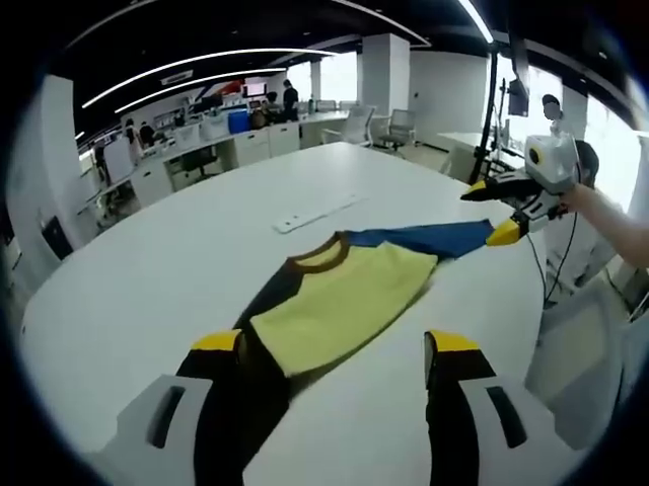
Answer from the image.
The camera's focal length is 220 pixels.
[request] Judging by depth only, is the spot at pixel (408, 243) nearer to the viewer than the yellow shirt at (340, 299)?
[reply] no
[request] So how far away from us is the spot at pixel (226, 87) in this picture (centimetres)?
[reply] ~610.0 centimetres
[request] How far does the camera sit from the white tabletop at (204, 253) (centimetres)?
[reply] ~42.8 centimetres
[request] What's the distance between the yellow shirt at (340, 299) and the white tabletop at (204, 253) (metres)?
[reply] ~0.328 metres
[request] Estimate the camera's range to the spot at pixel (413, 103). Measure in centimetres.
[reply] ~425.0 centimetres
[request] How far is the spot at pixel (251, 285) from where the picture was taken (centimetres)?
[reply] ~36.2 centimetres
